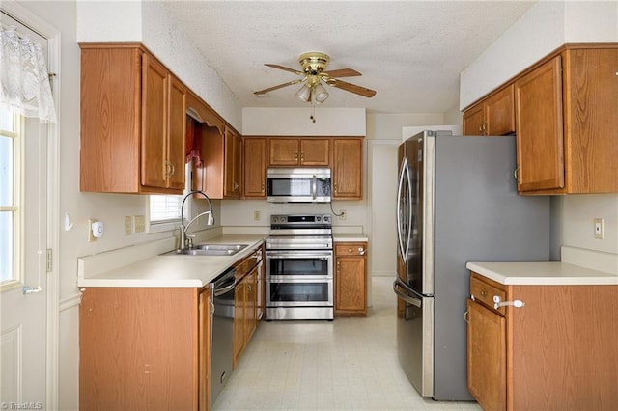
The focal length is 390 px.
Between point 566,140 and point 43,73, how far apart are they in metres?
2.49

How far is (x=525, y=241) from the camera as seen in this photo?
2496mm

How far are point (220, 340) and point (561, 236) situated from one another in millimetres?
2260

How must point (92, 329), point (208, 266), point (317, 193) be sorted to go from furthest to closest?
point (317, 193), point (208, 266), point (92, 329)

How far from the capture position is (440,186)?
2.53m

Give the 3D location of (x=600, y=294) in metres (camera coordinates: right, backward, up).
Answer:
(1.48, -2.01, -0.46)

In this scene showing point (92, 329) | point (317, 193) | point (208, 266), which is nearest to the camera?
point (92, 329)

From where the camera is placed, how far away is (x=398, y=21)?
245 cm

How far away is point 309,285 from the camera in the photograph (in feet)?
14.3

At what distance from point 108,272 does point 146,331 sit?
418mm

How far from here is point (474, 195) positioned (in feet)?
8.25

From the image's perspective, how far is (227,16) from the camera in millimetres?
2408

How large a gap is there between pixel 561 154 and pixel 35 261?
8.44ft

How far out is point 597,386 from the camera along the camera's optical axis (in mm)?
2006

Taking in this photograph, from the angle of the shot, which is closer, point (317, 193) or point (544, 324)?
point (544, 324)

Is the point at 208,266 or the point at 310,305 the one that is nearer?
the point at 208,266

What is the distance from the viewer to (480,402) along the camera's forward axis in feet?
7.61

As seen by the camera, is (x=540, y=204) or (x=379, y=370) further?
(x=379, y=370)

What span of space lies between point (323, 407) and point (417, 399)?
0.64 metres

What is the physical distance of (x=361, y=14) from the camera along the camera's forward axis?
7.75ft

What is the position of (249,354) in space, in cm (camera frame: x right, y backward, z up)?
(-51, -337, -127)

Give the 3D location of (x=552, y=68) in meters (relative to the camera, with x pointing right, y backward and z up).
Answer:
(1.30, -2.10, 0.73)

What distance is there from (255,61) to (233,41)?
15.4 inches
